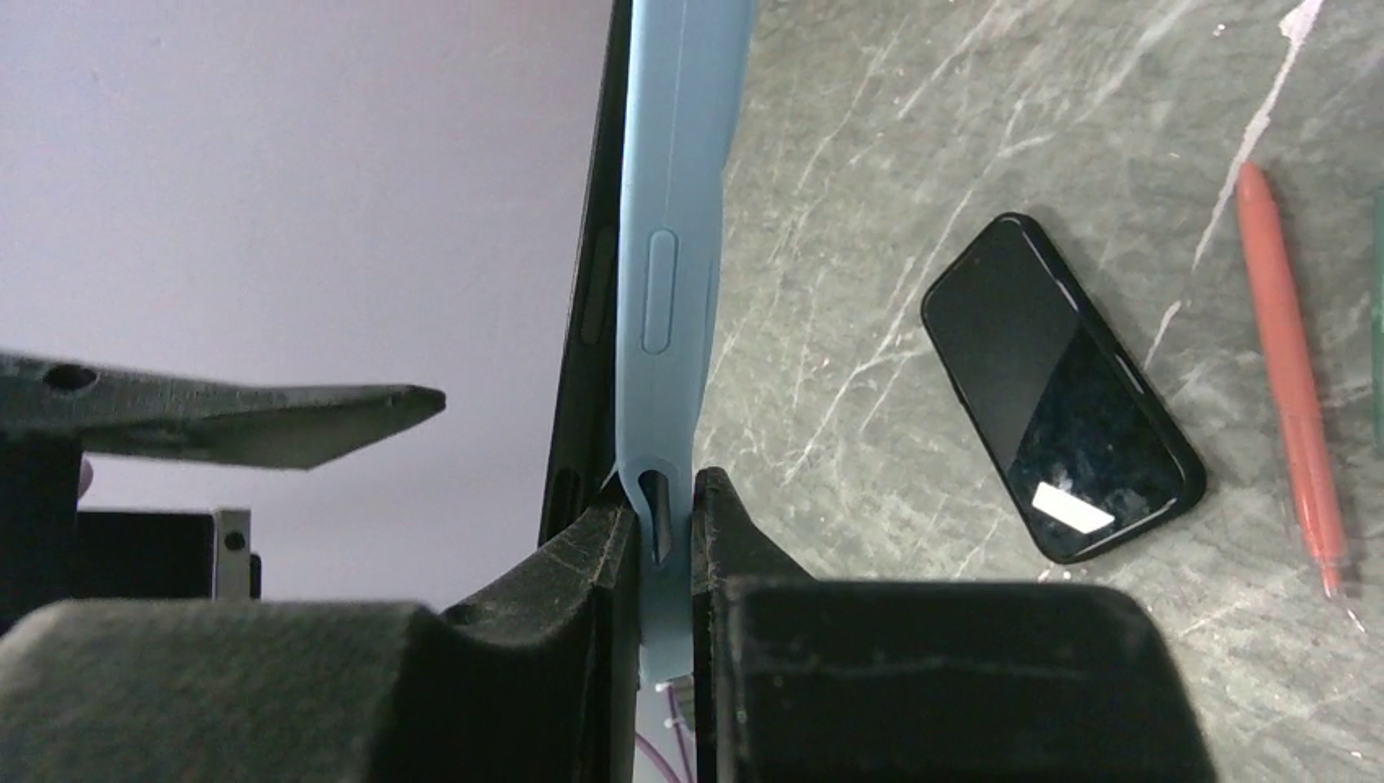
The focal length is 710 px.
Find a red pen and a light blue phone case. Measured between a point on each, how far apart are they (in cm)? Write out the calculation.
Red pen: at (1260, 229), depth ≈ 23.7 cm
Light blue phone case: at (689, 33), depth ≈ 7.9 cm
Offset in the image plane ≈ 19.0 cm
Depth offset = 23.7 − 7.9 = 15.8 cm
Straight-line distance = √(offset in the image plane² + depth offset²) = √(19.0² + 15.8²) = 24.7 cm
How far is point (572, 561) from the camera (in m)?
0.090
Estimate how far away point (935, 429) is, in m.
0.376
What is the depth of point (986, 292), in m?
0.335
